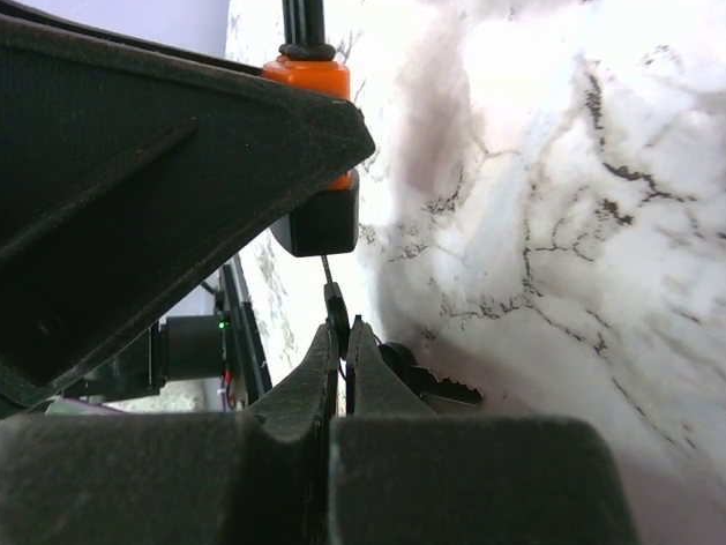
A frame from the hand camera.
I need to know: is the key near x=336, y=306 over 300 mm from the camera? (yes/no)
no
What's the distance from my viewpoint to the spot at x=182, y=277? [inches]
3.4 in
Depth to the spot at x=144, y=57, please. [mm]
75 mm
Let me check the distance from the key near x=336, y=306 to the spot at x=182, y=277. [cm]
5.9 cm
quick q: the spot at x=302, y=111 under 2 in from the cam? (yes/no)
no
